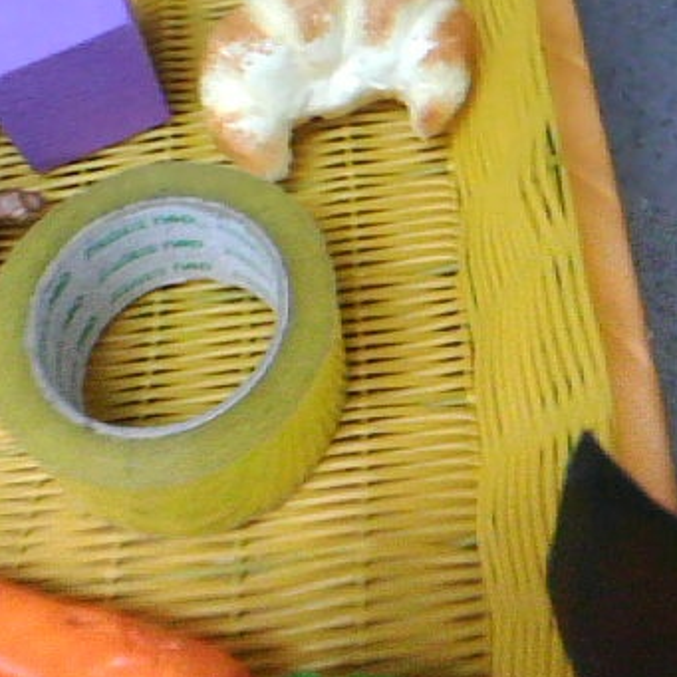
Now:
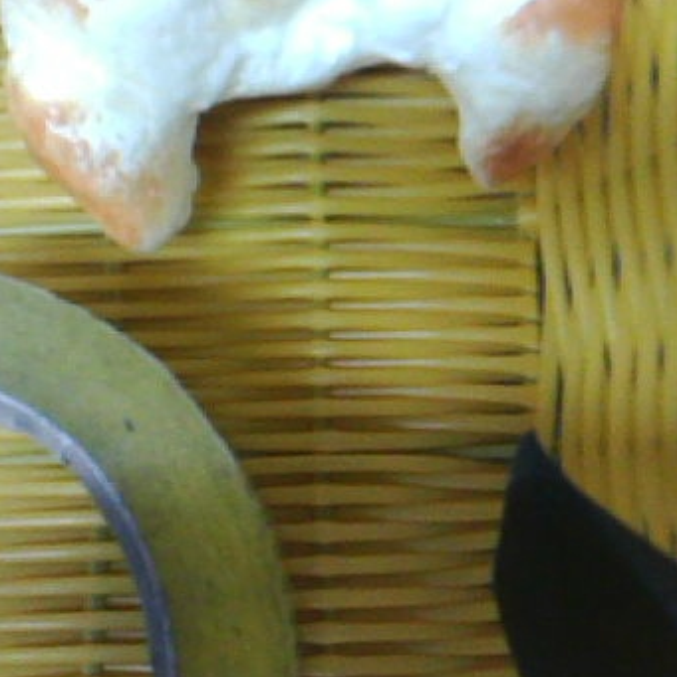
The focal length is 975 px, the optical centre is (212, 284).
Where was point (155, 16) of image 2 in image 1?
[272, 71]
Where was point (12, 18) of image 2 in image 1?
[209, 84]
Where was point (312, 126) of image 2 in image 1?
[347, 137]
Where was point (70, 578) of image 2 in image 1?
[235, 343]
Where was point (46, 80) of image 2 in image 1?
[225, 103]
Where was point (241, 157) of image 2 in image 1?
[313, 155]
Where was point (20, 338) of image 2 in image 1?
[220, 184]
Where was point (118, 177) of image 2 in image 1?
[255, 144]
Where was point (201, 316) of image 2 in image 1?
hidden
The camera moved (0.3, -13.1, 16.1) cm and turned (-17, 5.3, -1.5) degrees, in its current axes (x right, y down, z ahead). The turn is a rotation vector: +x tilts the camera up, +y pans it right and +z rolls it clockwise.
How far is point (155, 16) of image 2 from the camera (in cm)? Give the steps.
In image 1: (272, 71)
Lens distortion: small
Corrected for the turn = (272, 71) rotated by (17, -5.3, 1.5) degrees = (193, -262)
Parallax in y = -262 - 16 = -278 px
Pixels from centre = -262 - 284 = -546 px
Depth = (focal length · move down - pixels from centre · move ahead) / parallax = (975 · (-13.1) - (-546) · 16.1) / (-278) = (-12772.5 - (-8790.6)) / (-278) = -3981.9 / (-278) = 14.3 cm
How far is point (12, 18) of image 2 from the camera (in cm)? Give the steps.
In image 1: (209, 84)
Lens distortion: small
Corrected for the turn = (209, 84) rotated by (17, -5.3, 1.5) degrees = (122, -251)
Parallax in y = -251 - 18 = -269 px
Pixels from centre = -251 - 284 = -535 px
Depth = (focal length · move down - pixels from centre · move ahead) / parallax = (975 · (-13.1) - (-535) · 16.1) / (-269) = (-12772.5 - (-8613.5)) / (-269) = -4159 / (-269) = 15.5 cm
